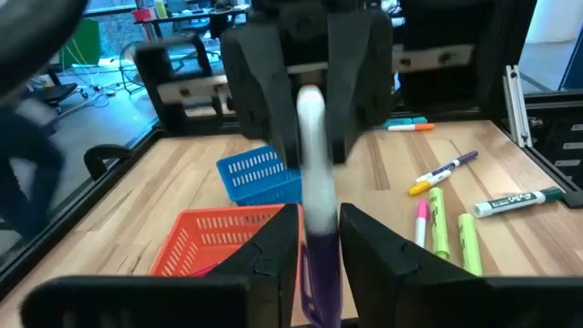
How far in front of the end effector tip, along its axis, is the orange tray at column 211, row 231?
Options: 9 inches | 13 inches
9 inches
How far in front of the end effector tip, along its axis, is the pink marker at column 422, row 205?
Options: 10 inches | 2 inches | 5 inches
10 inches
Is the orange tray at column 211, row 231 leftwards compared to the claw?
Options: Yes | No
Yes
Which direction, left or right, aligns the end effector with the pink marker at column 422, row 205?
Options: left | right
right
